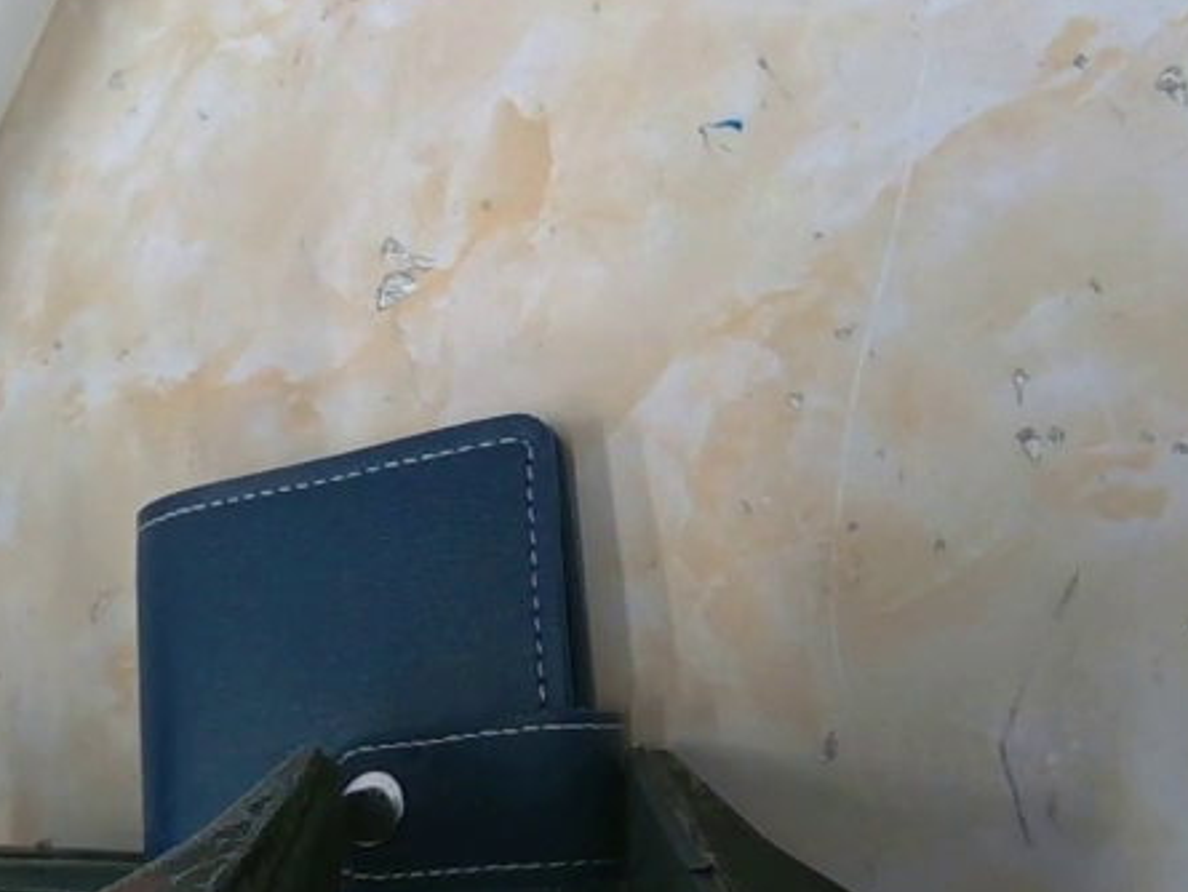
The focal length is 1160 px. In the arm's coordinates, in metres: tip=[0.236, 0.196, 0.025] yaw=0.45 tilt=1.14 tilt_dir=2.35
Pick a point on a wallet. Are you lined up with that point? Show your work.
Wallet: pixel (364, 623)
Going straight down, the gripper lands at: (488, 770)
Offset right in the picture ≈ -0.020 m
Offset up in the picture ≈ 0.021 m
Picture right, in the arm's axes = (cos(yaw), sin(yaw)) = (cos(0.45), sin(0.45)) = (0.900, 0.435)
Picture up, in the arm's axes = (-sin(yaw), cos(yaw)) = (-0.435, 0.900)
Move = offset right · picture right + offset up · picture up = -0.020 · (0.900, 0.435) + 0.021 · (-0.435, 0.900) = (-0.027, 0.010) m
Target = tip + move = (0.236, 0.196) + (-0.027, 0.010) = (0.209, 0.206) m
Distance to move = √((-0.027)² + 0.010²) = 0.029 m
Lined up (within 0.02 m)? 0.029 ≥ 0.02, so no
